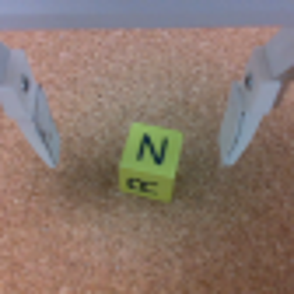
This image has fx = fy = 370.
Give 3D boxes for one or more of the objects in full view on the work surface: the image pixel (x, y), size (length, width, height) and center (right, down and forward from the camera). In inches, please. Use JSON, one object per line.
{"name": "yellow letter cube", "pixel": [148, 162], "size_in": [1.4, 1.4, 1.4], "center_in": [0.1, 0.5, 9.5]}

